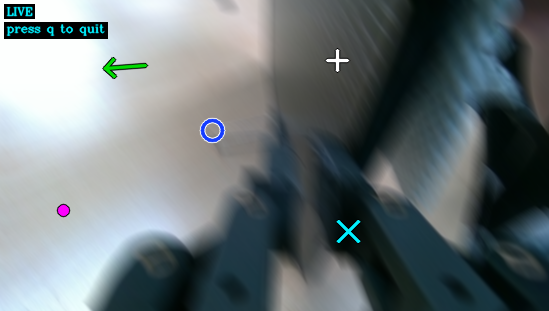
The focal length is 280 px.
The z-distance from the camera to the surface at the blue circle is 303 mm.
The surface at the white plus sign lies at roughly 111 mm from the camera.
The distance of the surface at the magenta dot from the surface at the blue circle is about 149 mm.
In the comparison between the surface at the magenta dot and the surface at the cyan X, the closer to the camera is the surface at the cyan X.
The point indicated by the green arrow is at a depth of 304 mm.
